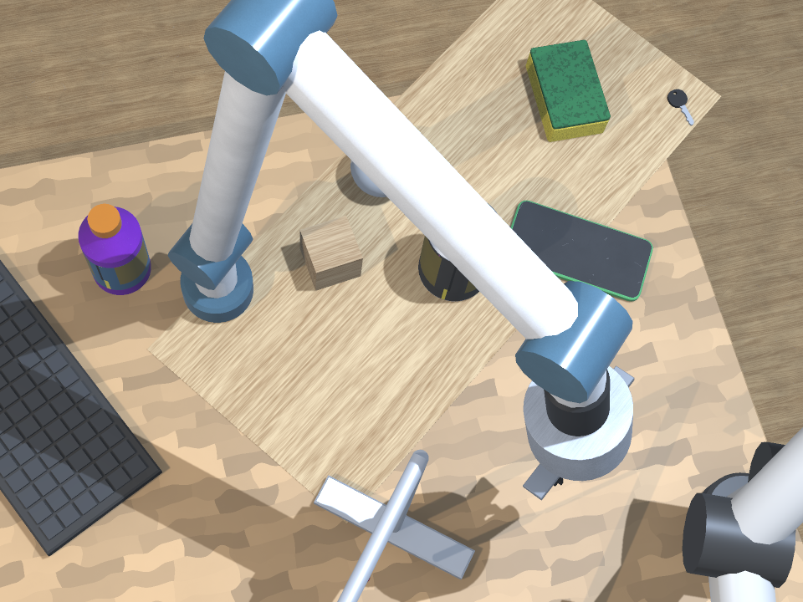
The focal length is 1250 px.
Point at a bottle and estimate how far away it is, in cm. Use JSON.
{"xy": [115, 249], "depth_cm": 119.1}
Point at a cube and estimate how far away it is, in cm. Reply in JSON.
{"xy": [330, 252], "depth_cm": 125.8}
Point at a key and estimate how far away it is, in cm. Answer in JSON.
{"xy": [680, 103], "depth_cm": 140.3}
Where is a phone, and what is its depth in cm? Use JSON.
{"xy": [585, 249], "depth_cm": 132.6}
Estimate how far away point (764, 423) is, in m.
2.195
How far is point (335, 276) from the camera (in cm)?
127.8
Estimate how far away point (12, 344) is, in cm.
123.5
